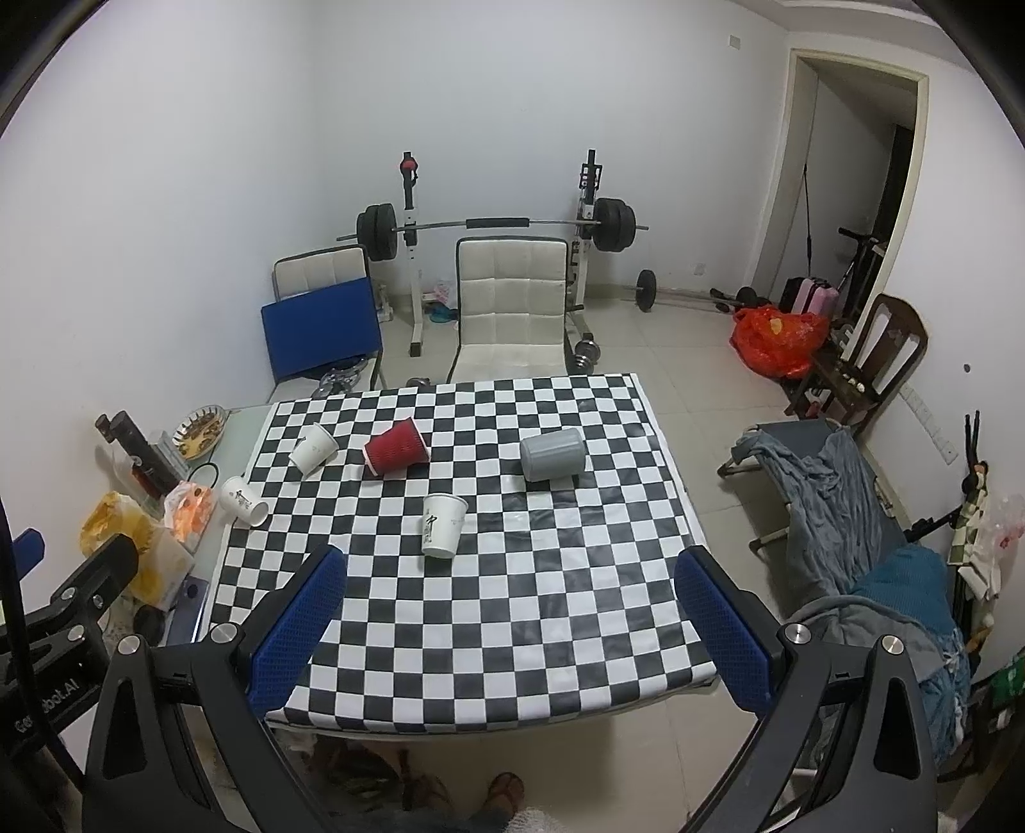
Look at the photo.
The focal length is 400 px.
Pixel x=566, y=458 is 6.6 cm above the work surface.
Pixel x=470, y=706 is 0.0 cm above the work surface.
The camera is 59.6 cm above the work surface.
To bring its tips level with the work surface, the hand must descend 47.6 cm.
